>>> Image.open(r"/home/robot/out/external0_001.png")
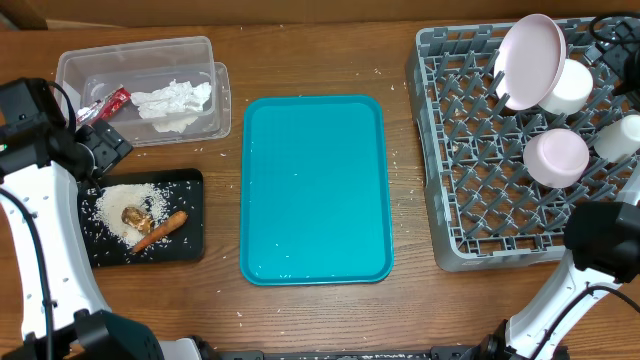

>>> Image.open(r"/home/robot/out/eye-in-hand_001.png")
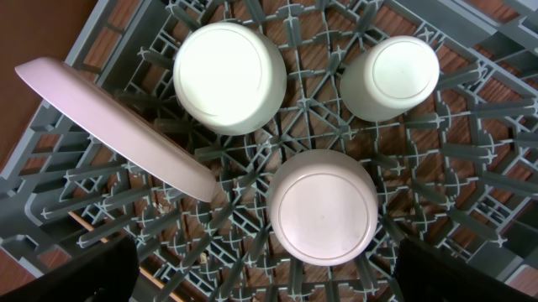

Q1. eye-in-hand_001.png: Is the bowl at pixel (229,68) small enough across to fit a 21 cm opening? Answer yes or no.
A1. yes

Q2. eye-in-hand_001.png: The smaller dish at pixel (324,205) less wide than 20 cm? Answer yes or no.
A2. yes

